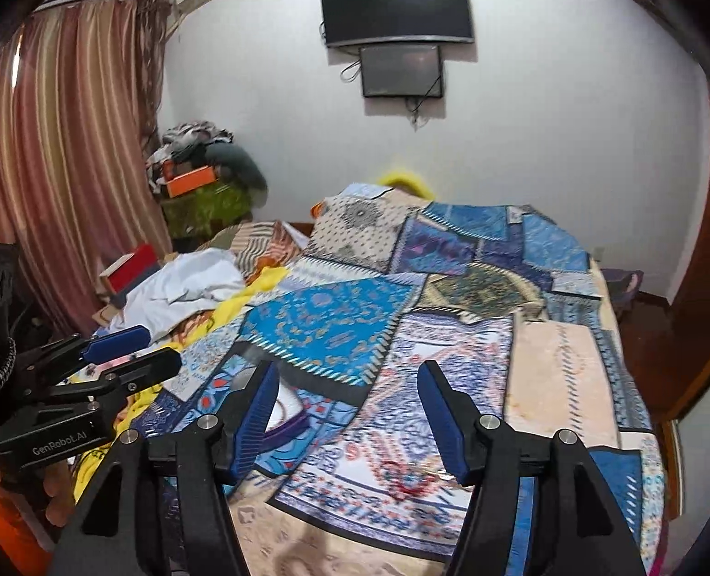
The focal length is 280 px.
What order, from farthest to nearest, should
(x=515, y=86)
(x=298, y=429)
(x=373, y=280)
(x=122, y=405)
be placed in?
(x=515, y=86) > (x=373, y=280) > (x=298, y=429) > (x=122, y=405)

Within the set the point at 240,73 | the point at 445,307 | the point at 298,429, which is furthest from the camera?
the point at 240,73

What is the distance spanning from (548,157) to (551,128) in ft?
0.529

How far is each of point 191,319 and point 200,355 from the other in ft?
1.151

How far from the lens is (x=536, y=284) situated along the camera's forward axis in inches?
21.02

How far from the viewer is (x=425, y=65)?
3.245 ft

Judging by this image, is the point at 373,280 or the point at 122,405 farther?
the point at 373,280

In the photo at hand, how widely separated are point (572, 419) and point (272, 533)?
325 mm

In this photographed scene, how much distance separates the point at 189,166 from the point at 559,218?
6.879ft

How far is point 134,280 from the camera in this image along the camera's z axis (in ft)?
3.099

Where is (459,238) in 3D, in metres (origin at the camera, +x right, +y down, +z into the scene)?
(0.276, -0.132, 0.709)

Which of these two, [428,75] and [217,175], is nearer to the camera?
[428,75]

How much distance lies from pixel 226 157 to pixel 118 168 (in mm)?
756

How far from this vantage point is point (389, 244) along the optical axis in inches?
26.68

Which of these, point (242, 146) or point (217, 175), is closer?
point (217, 175)

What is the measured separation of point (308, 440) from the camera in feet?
0.877

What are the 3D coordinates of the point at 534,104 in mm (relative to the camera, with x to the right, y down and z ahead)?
(890, -909, 959)

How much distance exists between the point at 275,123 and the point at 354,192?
1.081 m

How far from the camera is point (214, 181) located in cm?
142.2

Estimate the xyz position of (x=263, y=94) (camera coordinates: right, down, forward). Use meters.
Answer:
(-0.539, -1.175, 1.354)

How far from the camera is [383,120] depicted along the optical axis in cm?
128.7

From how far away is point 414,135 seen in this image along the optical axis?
4.229ft

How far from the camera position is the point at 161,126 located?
1505mm
